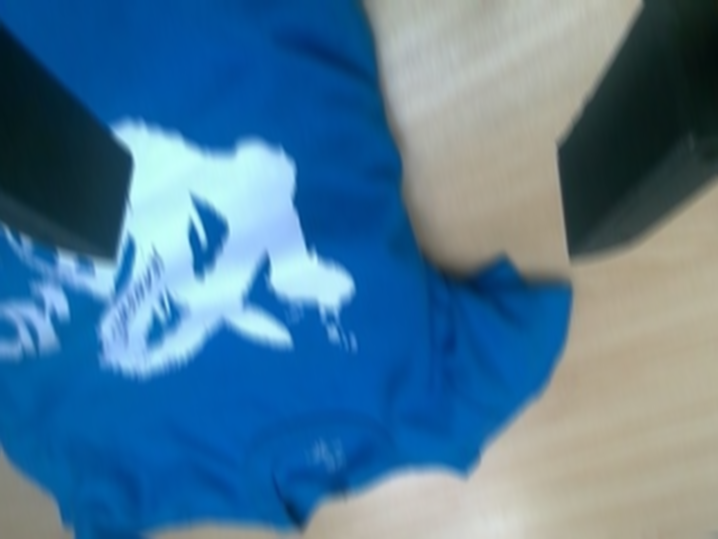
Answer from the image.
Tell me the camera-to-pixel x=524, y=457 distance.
10.6 inches
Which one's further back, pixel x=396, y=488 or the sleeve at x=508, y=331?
Pixel x=396, y=488
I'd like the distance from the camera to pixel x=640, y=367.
8.7 inches
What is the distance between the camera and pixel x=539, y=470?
10.8 inches
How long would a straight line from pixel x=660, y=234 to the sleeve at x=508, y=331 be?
2.8 inches
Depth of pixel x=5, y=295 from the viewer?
9.4 inches
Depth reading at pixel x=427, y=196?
7.3 inches
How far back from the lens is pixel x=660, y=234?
7.1 inches
